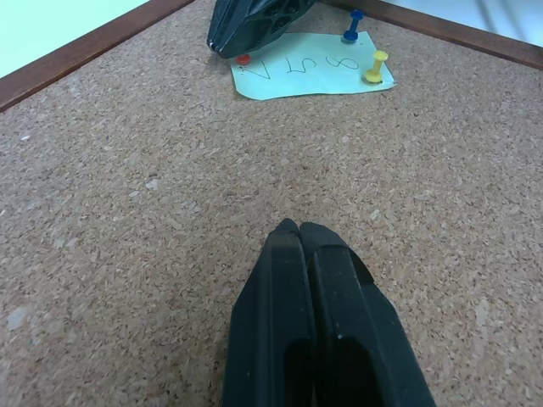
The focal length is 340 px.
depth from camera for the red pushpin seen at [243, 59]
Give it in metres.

approximately 0.16 m

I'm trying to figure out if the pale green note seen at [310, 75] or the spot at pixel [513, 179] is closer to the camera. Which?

the spot at pixel [513, 179]

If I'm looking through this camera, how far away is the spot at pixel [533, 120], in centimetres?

approximately 14 cm

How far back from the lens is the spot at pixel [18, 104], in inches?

approximately 5 in

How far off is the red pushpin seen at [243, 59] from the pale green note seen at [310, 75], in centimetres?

approximately 3 cm

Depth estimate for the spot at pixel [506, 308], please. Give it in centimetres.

approximately 9 cm

